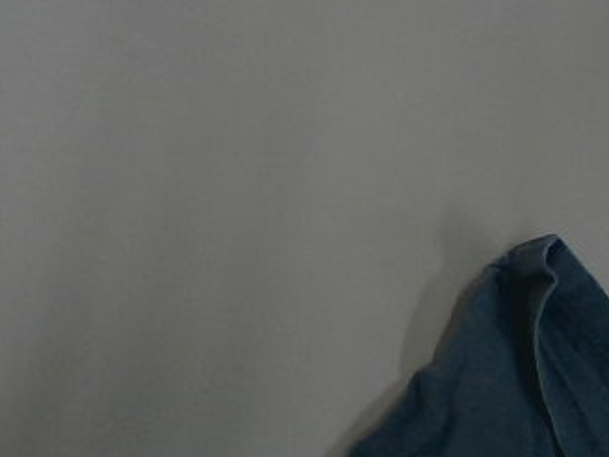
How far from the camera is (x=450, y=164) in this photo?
0.412 meters

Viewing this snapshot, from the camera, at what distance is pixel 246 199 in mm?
344

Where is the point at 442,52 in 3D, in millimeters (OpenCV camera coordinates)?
(70, -89, 436)

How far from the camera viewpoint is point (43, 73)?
1.029 feet

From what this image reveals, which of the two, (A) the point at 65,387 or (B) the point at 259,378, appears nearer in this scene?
(A) the point at 65,387

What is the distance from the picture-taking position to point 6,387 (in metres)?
0.274

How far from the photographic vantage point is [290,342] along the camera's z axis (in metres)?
0.335

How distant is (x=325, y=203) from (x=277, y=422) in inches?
3.72

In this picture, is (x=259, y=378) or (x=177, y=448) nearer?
(x=177, y=448)

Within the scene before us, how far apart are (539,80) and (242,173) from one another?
8.10 inches

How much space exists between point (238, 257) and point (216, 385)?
5.0 cm

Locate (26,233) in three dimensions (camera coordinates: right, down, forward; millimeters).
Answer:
(-93, 1, 293)

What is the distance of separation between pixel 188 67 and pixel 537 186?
0.196 metres

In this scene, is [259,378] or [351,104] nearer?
[259,378]

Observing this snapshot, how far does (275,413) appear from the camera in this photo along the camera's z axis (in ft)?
1.059

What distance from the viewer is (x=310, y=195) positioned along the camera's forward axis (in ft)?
1.186

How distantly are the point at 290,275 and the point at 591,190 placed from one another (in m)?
0.206

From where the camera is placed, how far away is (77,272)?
29.7 centimetres

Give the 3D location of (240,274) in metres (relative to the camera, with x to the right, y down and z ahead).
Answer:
(-0.025, 0.017, 0.332)

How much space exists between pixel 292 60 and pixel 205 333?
5.22 inches

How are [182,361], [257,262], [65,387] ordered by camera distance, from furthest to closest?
[257,262] → [182,361] → [65,387]

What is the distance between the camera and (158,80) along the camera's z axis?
1.113 feet

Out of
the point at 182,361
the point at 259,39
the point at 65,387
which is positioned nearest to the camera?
the point at 65,387
